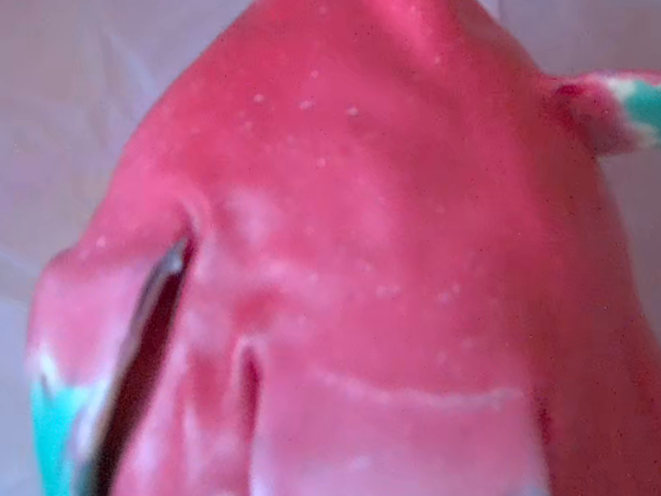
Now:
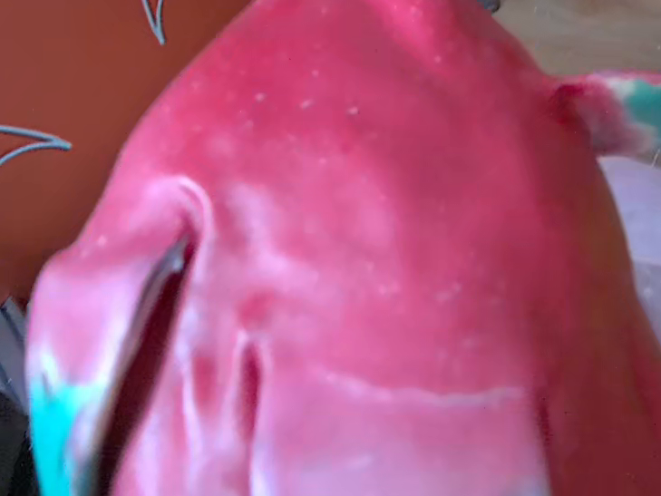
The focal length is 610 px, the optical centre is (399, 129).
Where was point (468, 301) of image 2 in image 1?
moved
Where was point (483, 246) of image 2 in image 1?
moved
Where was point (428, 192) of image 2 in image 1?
moved
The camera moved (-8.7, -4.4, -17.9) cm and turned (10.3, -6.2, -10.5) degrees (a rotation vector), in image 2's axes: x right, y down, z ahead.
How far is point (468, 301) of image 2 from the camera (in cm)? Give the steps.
Same point in image 1: it moved, so can't triangulate
Depth ≈ 6.0 cm
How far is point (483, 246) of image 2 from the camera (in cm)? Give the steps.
Same point in image 1: it moved, so can't triangulate
Depth ≈ 6.3 cm
